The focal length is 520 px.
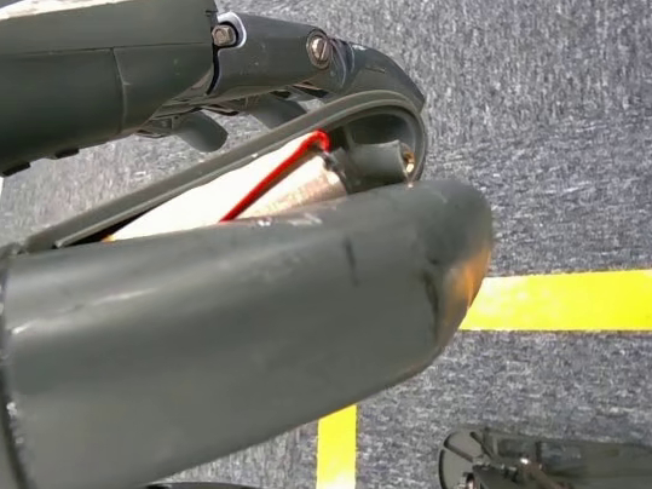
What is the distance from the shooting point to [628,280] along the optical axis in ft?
1.688

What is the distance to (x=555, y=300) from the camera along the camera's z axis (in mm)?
546

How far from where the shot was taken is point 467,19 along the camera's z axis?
0.633 metres

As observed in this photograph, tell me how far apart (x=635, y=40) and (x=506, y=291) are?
0.920 feet

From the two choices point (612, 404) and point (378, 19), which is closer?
point (612, 404)

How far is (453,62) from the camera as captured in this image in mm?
636

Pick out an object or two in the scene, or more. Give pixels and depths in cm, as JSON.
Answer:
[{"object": "carpeted floor", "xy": [636, 84], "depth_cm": 53.2}]

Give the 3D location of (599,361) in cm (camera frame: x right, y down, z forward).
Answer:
(25.4, 10.9, 51.4)

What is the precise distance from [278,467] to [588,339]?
1.300 ft

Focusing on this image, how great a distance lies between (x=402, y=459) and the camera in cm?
58.9

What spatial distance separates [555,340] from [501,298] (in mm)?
67

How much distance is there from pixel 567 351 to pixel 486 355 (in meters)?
0.078

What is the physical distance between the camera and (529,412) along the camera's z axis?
21.05 inches

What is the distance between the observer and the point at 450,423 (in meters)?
0.572

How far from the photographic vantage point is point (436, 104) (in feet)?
2.105

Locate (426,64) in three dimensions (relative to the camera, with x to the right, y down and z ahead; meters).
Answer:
(0.123, -0.224, 0.655)
